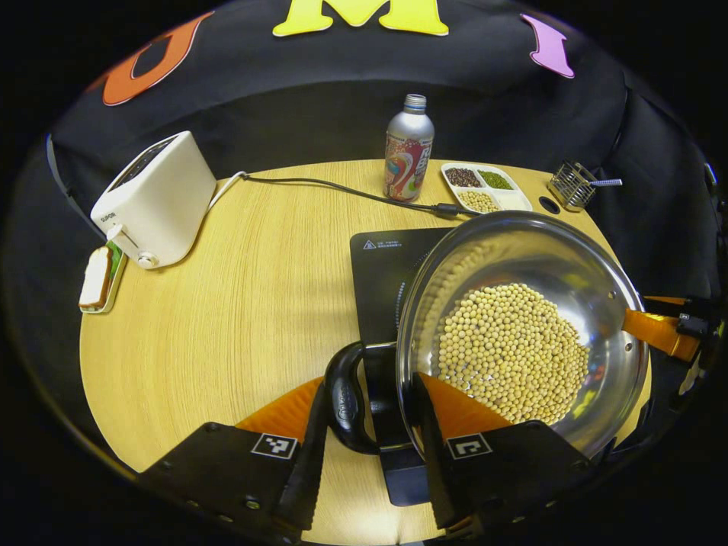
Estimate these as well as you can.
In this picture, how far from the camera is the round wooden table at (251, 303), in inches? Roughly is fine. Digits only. 10
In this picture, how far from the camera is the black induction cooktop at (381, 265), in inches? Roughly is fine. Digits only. 9
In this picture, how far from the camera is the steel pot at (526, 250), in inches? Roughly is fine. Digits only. 8
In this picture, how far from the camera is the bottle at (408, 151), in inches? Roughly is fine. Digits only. 10
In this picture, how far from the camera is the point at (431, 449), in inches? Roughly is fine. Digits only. 3
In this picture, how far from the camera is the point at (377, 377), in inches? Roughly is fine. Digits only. 6
